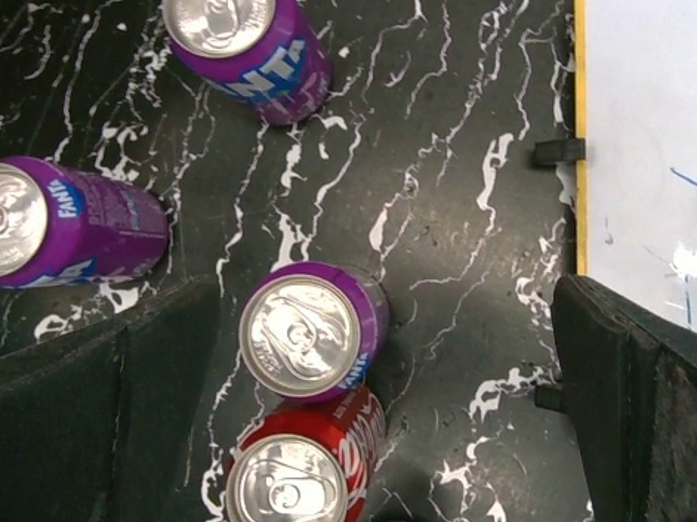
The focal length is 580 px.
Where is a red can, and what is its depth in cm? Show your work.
Position in the image: (304, 465)
Edges: (238, 447), (365, 485)
Size in the image = √((365 − 238)² + (485 − 447)²) = 133 px
True size ≈ 6.0 cm
Distance = focal length × true size / size in the image = 580 × 6.0 / 133 = 26.2 cm
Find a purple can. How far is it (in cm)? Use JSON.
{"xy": [237, 25], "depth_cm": 27.3}
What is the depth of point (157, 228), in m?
0.36
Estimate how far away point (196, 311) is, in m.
0.13
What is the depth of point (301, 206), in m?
0.38
